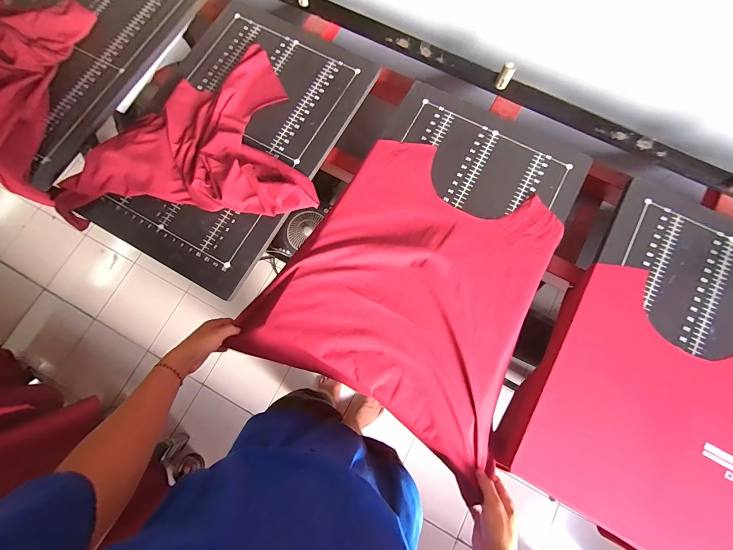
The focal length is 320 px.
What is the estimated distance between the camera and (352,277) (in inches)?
23.28

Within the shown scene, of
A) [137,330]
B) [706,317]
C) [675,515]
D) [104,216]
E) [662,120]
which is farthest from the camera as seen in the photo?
[137,330]

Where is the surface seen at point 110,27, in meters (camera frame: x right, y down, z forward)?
(-0.637, -0.616, 0.787)

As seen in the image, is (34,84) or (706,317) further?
(34,84)

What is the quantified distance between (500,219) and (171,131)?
67.9 cm

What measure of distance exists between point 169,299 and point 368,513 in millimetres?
1826

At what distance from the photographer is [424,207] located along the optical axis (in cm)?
61.8

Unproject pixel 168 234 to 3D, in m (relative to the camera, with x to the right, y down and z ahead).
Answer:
(-0.394, -0.081, 0.629)

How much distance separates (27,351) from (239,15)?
1907 millimetres

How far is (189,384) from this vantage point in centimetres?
145.4

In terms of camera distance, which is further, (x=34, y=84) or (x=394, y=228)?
(x=34, y=84)

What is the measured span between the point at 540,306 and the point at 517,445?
11.42 inches

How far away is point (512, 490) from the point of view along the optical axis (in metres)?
1.396

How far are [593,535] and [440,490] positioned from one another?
26.93 inches

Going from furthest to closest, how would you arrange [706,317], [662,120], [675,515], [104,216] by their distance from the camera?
[662,120], [104,216], [706,317], [675,515]

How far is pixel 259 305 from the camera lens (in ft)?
2.013

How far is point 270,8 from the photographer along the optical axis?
753 millimetres

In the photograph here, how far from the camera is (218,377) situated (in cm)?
151.9

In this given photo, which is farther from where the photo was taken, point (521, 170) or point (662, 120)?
point (662, 120)

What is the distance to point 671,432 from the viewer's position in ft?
1.751

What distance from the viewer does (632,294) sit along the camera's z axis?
58.0cm

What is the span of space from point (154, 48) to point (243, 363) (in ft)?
4.178

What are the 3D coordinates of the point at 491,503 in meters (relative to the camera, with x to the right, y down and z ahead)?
(0.193, 0.352, 0.486)
